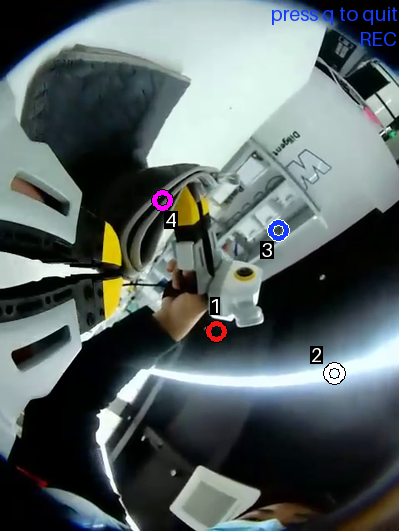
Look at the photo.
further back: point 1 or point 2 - point 1
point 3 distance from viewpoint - 2.52 m
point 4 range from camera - 0.15 m
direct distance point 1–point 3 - 2.80 m
